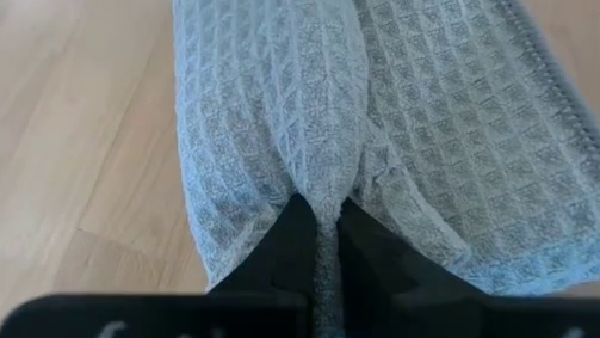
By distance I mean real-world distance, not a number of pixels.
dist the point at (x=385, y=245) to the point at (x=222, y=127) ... 2.7 in
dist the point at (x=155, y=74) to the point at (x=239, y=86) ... 1.4 in
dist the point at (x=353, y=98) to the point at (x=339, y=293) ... 2.3 in
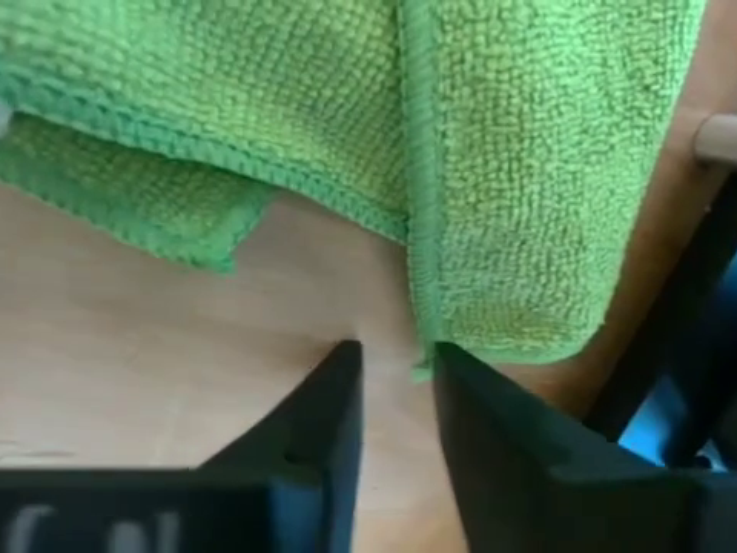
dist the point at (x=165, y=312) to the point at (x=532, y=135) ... 2.7 in
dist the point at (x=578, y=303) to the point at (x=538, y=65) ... 2.0 in
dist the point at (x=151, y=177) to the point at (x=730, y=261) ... 4.8 in
